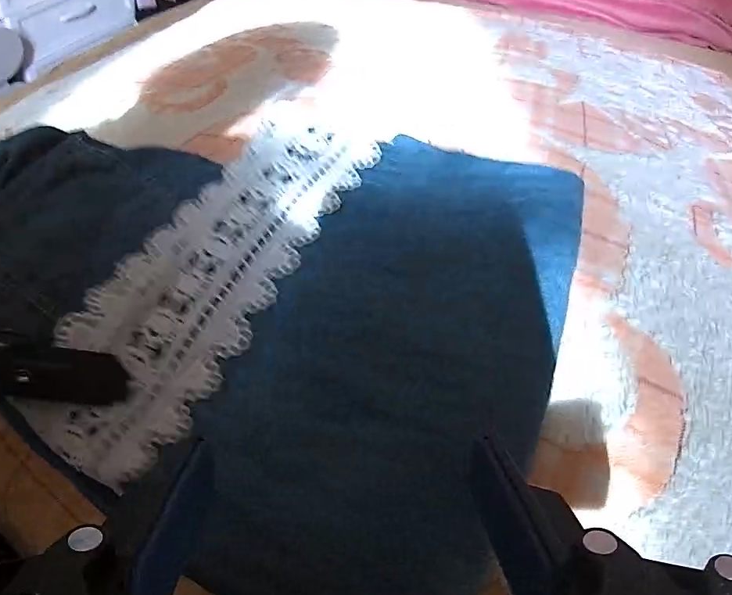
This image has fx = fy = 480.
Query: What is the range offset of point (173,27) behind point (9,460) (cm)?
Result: 49.1 centimetres
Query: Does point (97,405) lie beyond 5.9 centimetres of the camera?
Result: Yes
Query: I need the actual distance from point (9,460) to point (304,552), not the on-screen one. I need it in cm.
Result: 14.6 centimetres
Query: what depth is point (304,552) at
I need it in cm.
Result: 12.2 centimetres
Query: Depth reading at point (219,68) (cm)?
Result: 44.7 centimetres
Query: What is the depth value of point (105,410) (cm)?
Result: 14.9 centimetres
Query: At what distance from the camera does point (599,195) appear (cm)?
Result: 25.2 centimetres
